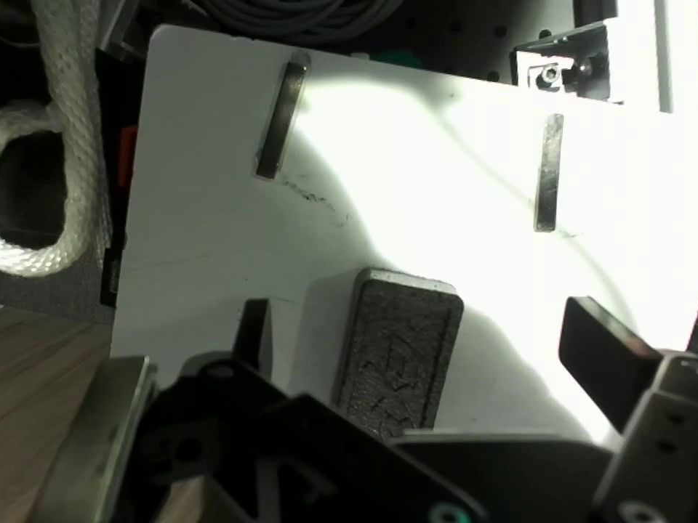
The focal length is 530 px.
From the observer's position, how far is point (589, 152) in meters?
0.267

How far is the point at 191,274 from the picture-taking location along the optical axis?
0.288m

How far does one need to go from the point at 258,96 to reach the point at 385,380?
0.513ft

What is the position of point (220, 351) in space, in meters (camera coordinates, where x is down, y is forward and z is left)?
(0.050, 0.293, 0.072)

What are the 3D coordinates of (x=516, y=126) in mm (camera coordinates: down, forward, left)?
(-66, 266, -82)

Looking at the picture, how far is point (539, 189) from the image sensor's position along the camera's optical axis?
0.268 m

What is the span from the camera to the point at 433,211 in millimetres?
275

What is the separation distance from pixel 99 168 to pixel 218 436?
0.241 m

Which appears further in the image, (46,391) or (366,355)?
(46,391)

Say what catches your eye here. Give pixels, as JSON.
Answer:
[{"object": "white rope", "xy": [76, 95]}]

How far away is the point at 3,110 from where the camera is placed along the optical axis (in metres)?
0.322

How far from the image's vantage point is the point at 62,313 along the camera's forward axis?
1.197m

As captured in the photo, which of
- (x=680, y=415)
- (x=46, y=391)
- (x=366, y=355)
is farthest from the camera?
(x=46, y=391)

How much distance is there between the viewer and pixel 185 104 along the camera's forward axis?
10.79 inches

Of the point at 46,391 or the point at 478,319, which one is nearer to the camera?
the point at 478,319

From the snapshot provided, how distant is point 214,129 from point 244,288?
8.5cm

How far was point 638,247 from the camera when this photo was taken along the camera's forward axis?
27.3 cm

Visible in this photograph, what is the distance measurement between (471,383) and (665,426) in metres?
0.196
